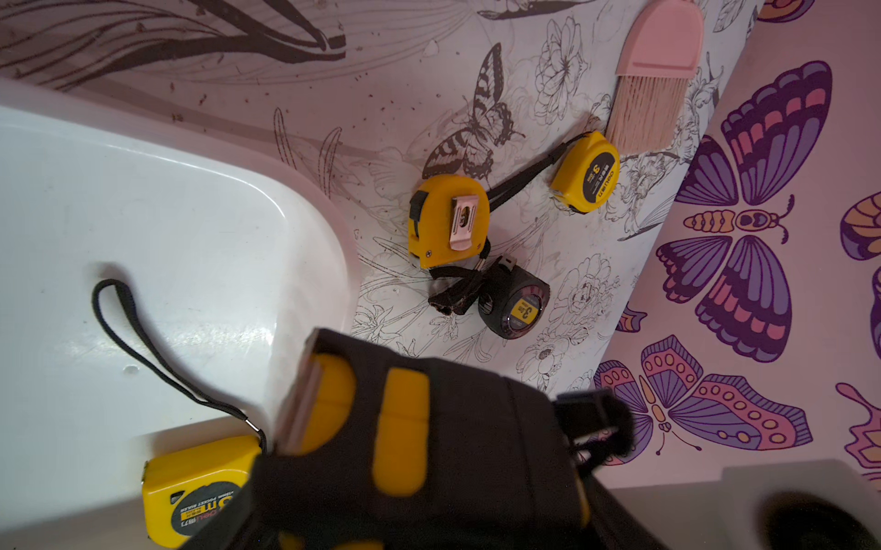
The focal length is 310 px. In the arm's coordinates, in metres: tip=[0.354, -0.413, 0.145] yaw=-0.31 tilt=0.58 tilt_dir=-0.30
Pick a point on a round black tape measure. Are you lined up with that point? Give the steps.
Round black tape measure: at (515, 294)
Where the gripper would land: (314, 275)
Offset right in the picture ≈ 0.137 m
Offset up in the picture ≈ -0.037 m
Picture right, in the arm's axes = (cos(yaw), sin(yaw)) = (cos(-0.31), sin(-0.31)) = (0.952, -0.305)
Picture up, in the arm's axes = (-sin(yaw), cos(yaw)) = (0.305, 0.952)
Move = offset right · picture right + offset up · picture up = 0.137 · (0.952, -0.305) + (-0.037) · (0.305, 0.952) = (0.119, -0.077) m
New position = tip + move = (0.354, -0.413) + (0.119, -0.077) = (0.473, -0.490) m
Length of the move = √(0.119² + (-0.077)²) = 0.142 m
Lined up (within 0.02 m)? 0.142 ≥ 0.02, so no
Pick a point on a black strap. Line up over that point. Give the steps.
Black strap: at (179, 382)
Where the gripper would land: (314, 275)
Offset right in the picture ≈ -0.080 m
Offset up in the picture ≈ -0.041 m
Picture right, in the arm's axes = (cos(yaw), sin(yaw)) = (cos(-0.31), sin(-0.31)) = (0.952, -0.305)
Picture up, in the arm's axes = (-sin(yaw), cos(yaw)) = (0.305, 0.952)
Move = offset right · picture right + offset up · picture up = -0.080 · (0.952, -0.305) + (-0.041) · (0.305, 0.952) = (-0.089, -0.015) m
New position = tip + move = (0.354, -0.413) + (-0.089, -0.015) = (0.265, -0.428) m
Length of the move = √((-0.089)² + (-0.015)²) = 0.090 m
Lined up already (within 0.02 m)? 0.090 ≥ 0.02, so no
